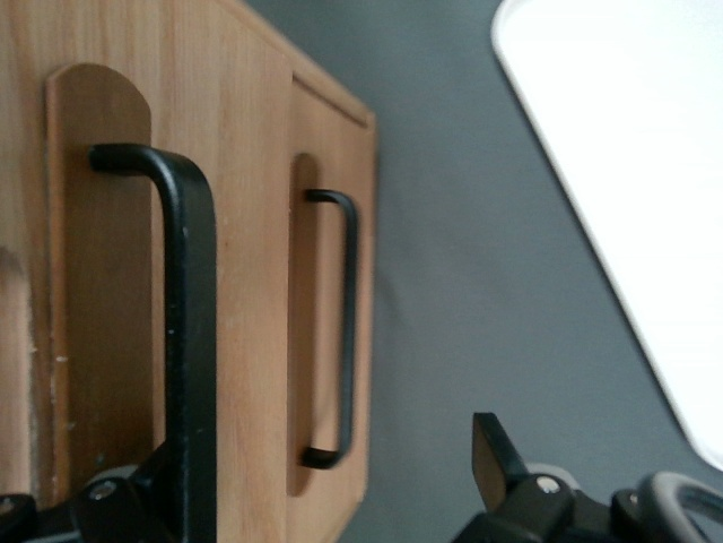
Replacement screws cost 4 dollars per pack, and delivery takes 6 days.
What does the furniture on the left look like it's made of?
It seems to be made of light brown wood.
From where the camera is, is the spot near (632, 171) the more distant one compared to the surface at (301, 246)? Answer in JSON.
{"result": true}
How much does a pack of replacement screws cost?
A pack of replacement screws costs 4 dollars.
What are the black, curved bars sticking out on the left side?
Door or drawer handles
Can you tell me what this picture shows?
It shows a close view of wooden cabinet fronts with black handles, a plain grey surface behind them, a bright white rounded shape at the upper right, and parts of a black gripper along the bottom edge.
